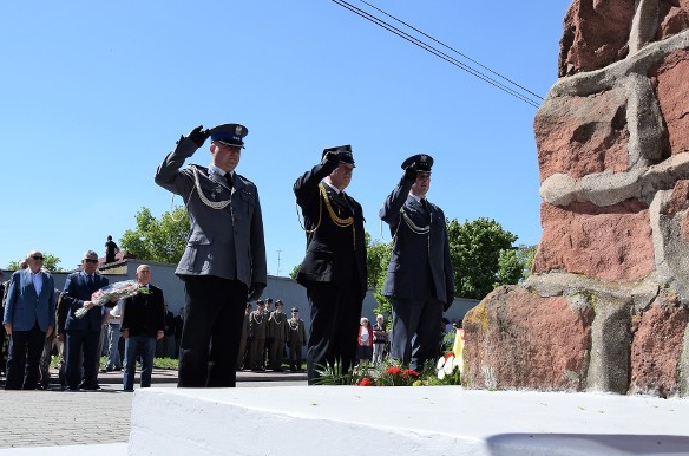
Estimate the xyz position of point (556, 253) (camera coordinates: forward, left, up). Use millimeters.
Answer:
(2423, -637, -76)

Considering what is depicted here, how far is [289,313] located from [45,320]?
20.2 metres

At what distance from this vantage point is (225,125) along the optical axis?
209 inches

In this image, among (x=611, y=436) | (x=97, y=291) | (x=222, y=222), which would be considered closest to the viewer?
(x=611, y=436)

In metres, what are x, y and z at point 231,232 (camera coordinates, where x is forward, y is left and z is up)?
(5.15, 0.72, -0.03)

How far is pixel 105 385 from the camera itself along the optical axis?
41.8 feet

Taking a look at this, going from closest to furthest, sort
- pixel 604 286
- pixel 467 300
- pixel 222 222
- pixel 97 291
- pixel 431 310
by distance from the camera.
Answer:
pixel 604 286 < pixel 222 222 < pixel 431 310 < pixel 97 291 < pixel 467 300

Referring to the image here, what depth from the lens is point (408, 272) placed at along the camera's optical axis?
7020 millimetres

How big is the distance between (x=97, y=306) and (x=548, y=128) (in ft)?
30.0

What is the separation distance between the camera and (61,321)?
11.1 meters

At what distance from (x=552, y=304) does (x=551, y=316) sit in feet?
0.12

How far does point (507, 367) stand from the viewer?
2.36 metres

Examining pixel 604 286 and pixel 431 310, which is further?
pixel 431 310

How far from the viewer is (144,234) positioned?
62851mm

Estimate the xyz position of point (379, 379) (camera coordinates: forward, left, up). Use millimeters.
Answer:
(4892, -211, -919)

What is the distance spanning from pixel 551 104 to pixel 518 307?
66 cm

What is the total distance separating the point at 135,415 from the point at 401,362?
4.25 metres

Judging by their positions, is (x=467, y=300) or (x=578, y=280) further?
(x=467, y=300)

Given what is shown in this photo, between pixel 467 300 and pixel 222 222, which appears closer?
pixel 222 222

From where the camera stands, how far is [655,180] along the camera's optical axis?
7.21 ft

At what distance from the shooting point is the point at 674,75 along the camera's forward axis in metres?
2.22

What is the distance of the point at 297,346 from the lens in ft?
71.1

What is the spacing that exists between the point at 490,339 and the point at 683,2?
3.63 ft
